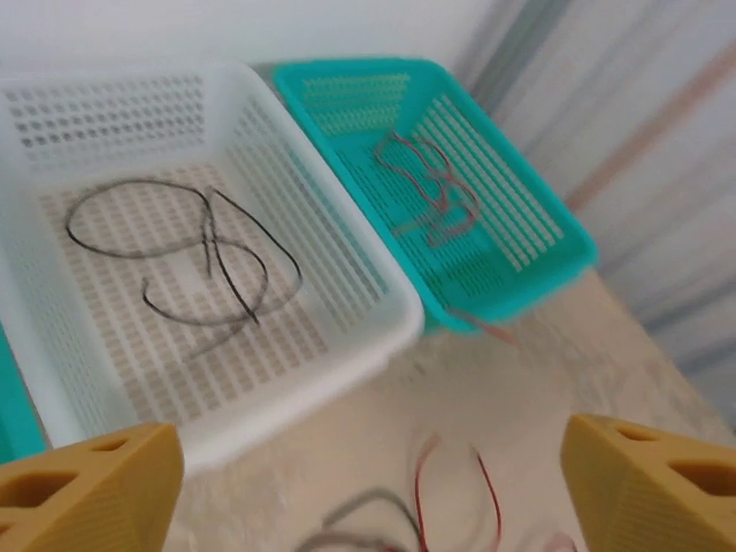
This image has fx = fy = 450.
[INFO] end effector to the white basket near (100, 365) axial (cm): 21
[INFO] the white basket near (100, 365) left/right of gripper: left
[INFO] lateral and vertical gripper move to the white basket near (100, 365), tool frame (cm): left by 21 and down by 15
